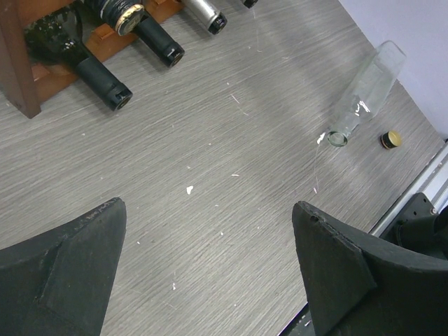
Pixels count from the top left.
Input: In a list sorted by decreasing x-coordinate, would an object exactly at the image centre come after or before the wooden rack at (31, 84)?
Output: before
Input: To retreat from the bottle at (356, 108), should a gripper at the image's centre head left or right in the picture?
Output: left
